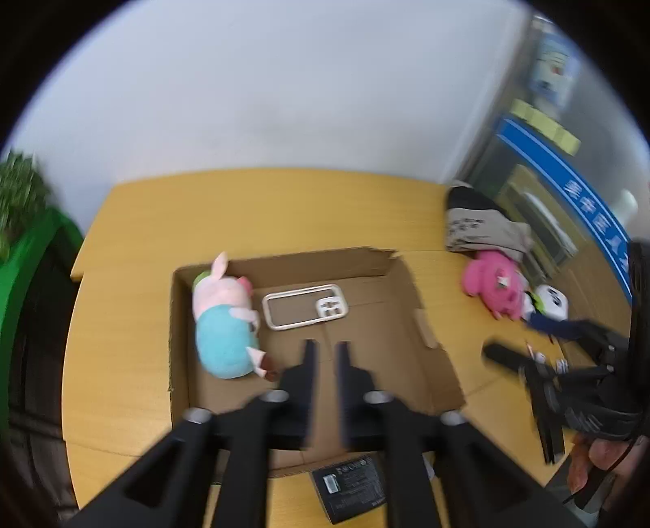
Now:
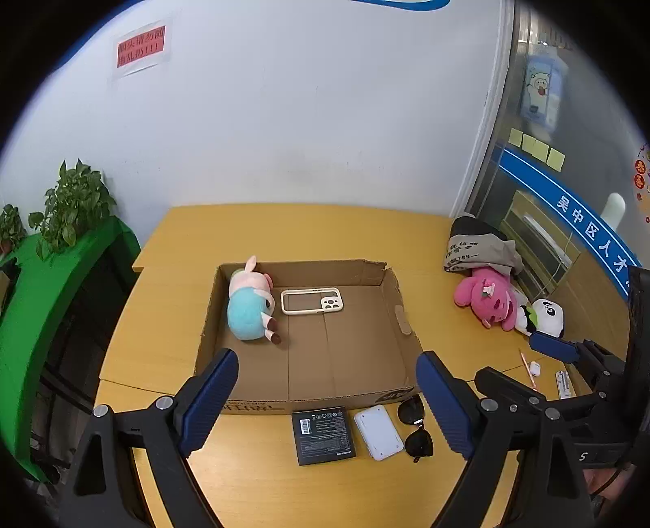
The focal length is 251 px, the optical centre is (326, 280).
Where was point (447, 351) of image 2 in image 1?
[463, 351]
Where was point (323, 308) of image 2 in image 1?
[322, 315]
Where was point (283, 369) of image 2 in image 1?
hidden
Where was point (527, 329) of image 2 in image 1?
[531, 316]
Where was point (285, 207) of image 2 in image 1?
[252, 174]
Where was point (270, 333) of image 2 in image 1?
[263, 371]
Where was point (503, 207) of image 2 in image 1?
[500, 178]
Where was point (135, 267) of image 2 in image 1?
[73, 275]
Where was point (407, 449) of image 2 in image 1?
[437, 473]
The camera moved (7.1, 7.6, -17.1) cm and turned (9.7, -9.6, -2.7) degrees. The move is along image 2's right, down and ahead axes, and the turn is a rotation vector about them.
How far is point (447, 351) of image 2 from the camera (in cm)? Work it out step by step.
Match in image 1: (463, 351)
Lens distortion: too large to triangulate
Estimated depth ≈ 57.2 cm
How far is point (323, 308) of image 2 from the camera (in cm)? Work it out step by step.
Match in image 1: (322, 315)
Lens distortion: small
Corrected for the turn = (322, 315) rotated by (-9.7, 9.6, 2.7) degrees = (362, 361)
Shift in y = 361 - 308 = 53 px
Pixels from centre = 361 - 280 = 81 px
Depth = (focal length · move down - pixels from centre · move ahead) / shift = (251 · 7.6 - 81 · (-17.1)) / 53 = (1907.6 - (-1385.1)) / 53 = 3292.7 / 53 = 62.1 cm
